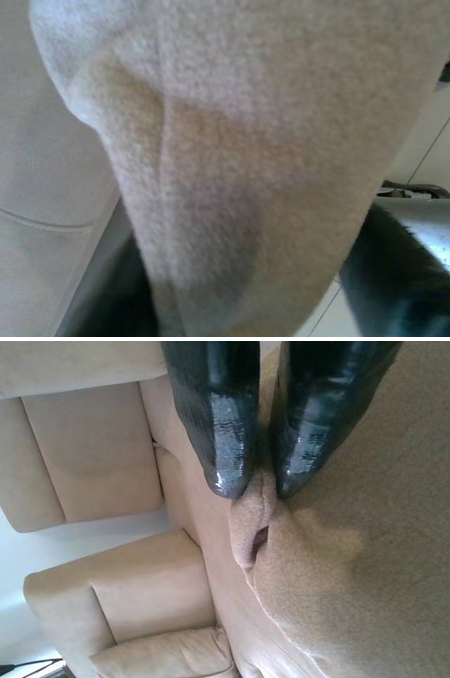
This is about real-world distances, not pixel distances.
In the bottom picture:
point-to-point distance point <119, 576>–point <267, 551>	84 cm
depth to point <238, 482>	8 cm
the fabric at <354, 564> z distance from camera	9 cm
greater camera distance (point <119, 576>, point <332, 646>)	point <119, 576>
